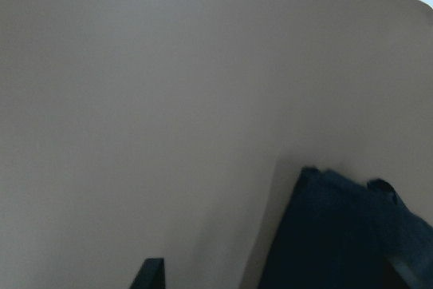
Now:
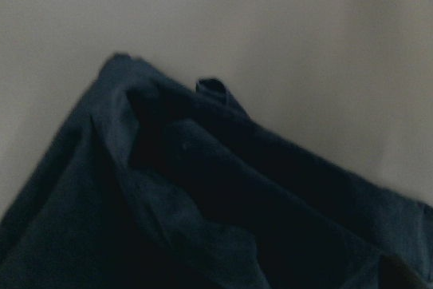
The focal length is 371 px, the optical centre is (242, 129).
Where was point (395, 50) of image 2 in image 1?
out of view
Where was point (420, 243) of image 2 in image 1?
out of view
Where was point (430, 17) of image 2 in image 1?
out of view
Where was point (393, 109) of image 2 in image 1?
out of view
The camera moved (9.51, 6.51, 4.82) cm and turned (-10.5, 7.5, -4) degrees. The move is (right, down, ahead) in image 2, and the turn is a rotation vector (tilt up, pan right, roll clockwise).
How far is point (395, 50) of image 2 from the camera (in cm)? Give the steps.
Same point in image 1: out of view, so can't triangulate
Depth ~ 38.6 cm
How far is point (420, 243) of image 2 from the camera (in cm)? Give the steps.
Same point in image 1: out of view, so can't triangulate
Depth ~ 34.1 cm
